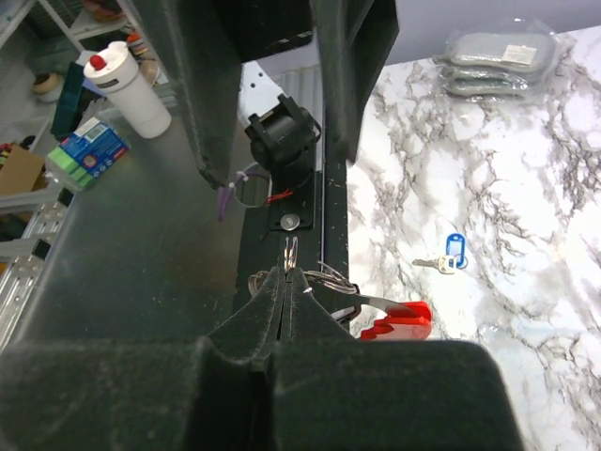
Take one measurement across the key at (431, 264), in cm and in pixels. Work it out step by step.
True span ~ 5.0 cm
Edge pixels: (415, 264), (455, 264)
Span in pixels = 455 - 415 = 40 px
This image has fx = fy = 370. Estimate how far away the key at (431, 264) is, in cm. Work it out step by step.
Depth = focal length * true span / span in pixels = 370 * 5.0 / 40 = 46.2 cm
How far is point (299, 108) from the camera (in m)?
0.48
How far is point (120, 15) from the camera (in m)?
2.05
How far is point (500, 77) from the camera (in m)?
0.56
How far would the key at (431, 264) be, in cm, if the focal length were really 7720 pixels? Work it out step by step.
Depth = focal length * true span / span in pixels = 7720 * 5.0 / 40 = 965.0 cm
